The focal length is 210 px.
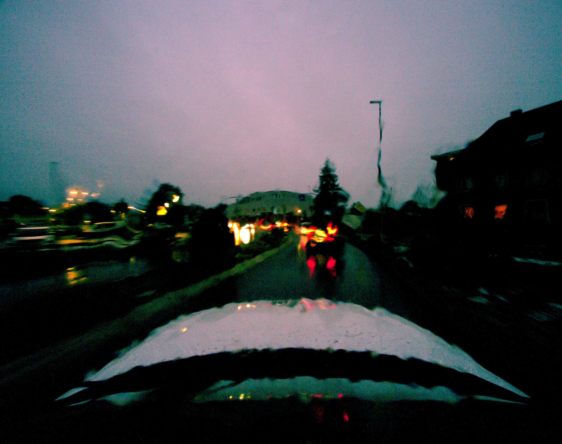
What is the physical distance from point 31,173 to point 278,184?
90.5 ft

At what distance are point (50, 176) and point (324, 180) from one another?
138ft

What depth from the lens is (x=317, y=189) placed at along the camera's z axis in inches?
1721

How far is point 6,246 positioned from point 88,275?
1557 mm

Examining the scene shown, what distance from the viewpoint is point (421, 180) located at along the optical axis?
1264 centimetres

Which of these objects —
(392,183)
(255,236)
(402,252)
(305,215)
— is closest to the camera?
(402,252)

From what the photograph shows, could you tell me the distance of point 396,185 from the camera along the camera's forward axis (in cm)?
1505

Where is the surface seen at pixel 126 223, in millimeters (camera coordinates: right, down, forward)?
(-25260, 429, 33592)

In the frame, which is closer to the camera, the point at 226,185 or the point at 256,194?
the point at 226,185

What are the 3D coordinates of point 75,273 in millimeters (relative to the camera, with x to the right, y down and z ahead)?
(-3489, 874, 3506)

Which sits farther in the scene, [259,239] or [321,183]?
[321,183]

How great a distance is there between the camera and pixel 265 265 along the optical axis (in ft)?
25.4

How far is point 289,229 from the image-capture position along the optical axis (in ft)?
98.1

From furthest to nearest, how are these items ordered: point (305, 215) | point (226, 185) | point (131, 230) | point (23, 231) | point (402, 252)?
point (305, 215) → point (226, 185) → point (131, 230) → point (402, 252) → point (23, 231)

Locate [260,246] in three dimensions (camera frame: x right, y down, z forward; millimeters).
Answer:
(-1180, 1223, 10015)

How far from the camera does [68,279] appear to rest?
11.1ft

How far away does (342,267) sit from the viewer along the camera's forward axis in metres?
6.98

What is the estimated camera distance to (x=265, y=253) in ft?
31.2

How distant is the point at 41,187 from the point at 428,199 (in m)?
15.0

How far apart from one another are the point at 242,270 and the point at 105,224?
3564 cm

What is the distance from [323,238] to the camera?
12.4m

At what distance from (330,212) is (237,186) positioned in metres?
15.7
